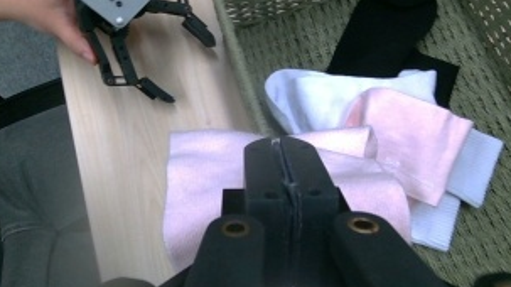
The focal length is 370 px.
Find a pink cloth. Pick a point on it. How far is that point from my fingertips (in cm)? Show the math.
Where the fingertips would meet: at (272, 167), depth ≈ 11.2 cm
Pink cloth: at (422, 134), depth ≈ 30.2 cm
Ahead = object depth − fingertip depth = 30.2 − 11.2 = 19.0 cm
Right of the fingertips ≈ 13.8 cm
Down from the fingertips ≈ -1.7 cm
Straight-line distance = √(ahead² + right² + down²) = √(19.0² + 13.8² + (-1.7)²) = 23.5 cm
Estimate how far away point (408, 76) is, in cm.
34.8
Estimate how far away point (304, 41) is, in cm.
39.6
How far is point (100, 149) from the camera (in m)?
0.401
